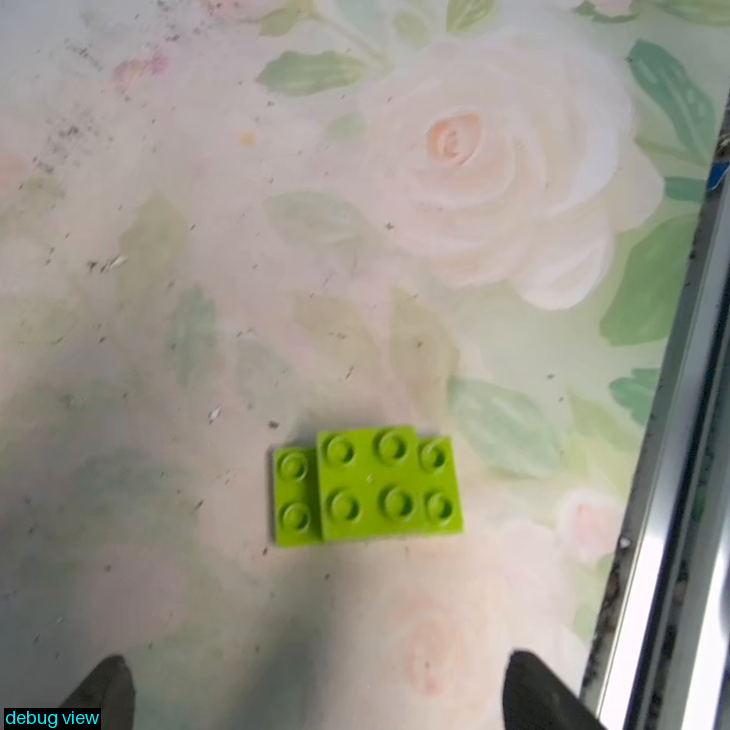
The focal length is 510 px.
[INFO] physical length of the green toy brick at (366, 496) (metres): 0.065
